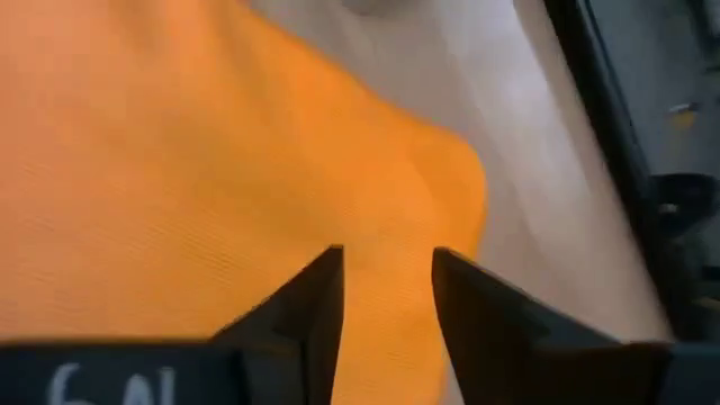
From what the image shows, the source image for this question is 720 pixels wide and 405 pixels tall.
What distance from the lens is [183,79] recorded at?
139 mm

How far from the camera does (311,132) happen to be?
16.3cm

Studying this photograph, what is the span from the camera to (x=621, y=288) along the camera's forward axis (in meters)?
0.28

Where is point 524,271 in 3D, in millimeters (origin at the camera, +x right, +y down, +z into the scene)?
(105, 44, 229)

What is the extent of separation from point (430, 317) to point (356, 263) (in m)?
0.05

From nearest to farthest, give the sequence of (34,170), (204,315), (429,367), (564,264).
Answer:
(34,170), (204,315), (429,367), (564,264)

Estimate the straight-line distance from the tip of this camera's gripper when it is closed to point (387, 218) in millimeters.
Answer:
73

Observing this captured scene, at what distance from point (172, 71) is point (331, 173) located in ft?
0.25

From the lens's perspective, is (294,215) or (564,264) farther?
(564,264)

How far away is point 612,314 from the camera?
0.28 metres

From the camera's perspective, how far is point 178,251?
0.14 m

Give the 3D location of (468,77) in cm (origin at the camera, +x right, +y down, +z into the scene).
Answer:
(6.3, -7.2, 21.0)

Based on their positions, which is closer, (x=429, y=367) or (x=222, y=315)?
(x=222, y=315)

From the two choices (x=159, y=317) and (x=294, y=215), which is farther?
(x=294, y=215)

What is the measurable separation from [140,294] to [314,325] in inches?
3.99

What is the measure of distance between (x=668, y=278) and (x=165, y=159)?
369 millimetres

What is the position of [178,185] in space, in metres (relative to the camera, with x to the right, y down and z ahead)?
(-0.068, -0.007, 0.137)

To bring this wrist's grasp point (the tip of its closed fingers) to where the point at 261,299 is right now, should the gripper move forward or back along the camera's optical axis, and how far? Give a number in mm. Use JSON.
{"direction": "forward", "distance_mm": 42}

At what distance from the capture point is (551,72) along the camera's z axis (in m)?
0.25

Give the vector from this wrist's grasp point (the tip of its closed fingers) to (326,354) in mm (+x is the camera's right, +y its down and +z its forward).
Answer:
(-17, 12, -35)

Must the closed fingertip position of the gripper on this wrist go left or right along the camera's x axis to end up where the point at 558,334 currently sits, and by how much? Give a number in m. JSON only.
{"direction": "right", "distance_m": 0.022}

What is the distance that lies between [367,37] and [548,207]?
0.16 meters

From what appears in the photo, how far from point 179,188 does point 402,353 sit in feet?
0.43

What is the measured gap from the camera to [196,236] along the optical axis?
14.0cm

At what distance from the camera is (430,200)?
19.4cm

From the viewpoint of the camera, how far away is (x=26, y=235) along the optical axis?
11.7 centimetres

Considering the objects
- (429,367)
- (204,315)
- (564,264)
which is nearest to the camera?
(204,315)
